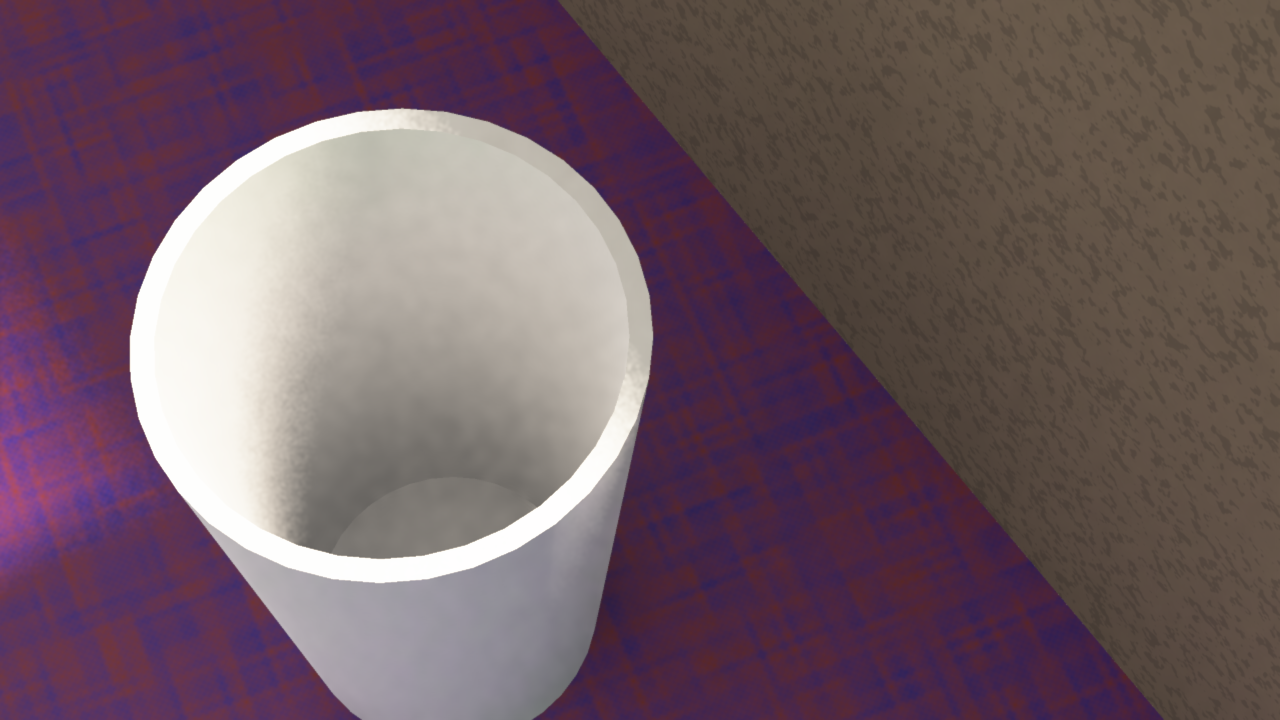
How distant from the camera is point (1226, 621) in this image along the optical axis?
39.6 centimetres

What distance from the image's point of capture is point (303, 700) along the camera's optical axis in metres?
0.445

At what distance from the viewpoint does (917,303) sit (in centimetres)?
42.9

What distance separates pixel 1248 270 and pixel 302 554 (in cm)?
11.8

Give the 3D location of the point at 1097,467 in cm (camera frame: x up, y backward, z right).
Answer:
(-1.5, -40.4, 6.5)

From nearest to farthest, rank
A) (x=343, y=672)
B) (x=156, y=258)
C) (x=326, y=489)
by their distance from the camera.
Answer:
1. (x=156, y=258)
2. (x=343, y=672)
3. (x=326, y=489)

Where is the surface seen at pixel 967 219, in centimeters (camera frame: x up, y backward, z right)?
(1.9, -39.3, 4.5)

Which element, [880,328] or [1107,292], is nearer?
[1107,292]

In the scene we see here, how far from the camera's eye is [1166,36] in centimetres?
31.3

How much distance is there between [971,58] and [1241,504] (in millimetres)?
68

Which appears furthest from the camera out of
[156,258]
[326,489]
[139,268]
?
[139,268]

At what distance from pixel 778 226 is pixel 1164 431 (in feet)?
0.344

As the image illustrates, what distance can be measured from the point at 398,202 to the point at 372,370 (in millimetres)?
43

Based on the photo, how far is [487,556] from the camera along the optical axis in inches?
13.70

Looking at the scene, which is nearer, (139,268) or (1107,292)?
(1107,292)

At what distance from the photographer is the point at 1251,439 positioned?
1.162ft

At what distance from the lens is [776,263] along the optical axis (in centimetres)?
47.6

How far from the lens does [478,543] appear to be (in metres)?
0.349

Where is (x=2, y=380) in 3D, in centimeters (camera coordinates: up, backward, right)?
(-0.3, -46.9, -10.5)

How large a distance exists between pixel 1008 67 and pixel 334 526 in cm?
14.7

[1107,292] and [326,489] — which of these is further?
[326,489]

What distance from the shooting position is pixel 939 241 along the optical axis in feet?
1.335
